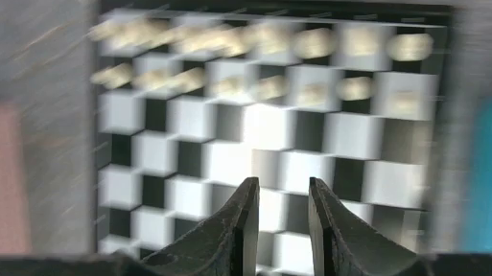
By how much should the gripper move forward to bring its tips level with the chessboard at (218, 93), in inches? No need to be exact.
5 inches.

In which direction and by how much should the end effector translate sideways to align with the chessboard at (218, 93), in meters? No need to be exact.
0.05 meters left.

